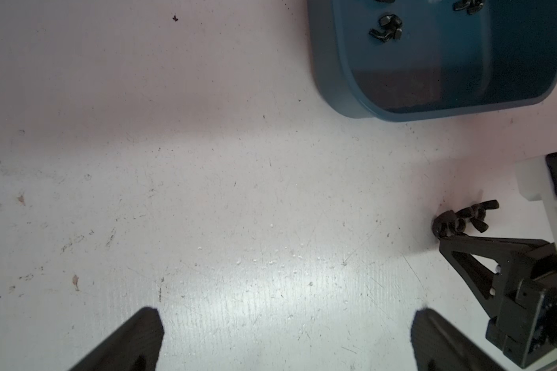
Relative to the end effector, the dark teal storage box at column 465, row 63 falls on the right.
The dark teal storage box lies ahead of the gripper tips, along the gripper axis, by 25 centimetres.
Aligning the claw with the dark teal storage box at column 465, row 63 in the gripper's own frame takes 20 centimetres right and 6 centimetres up.
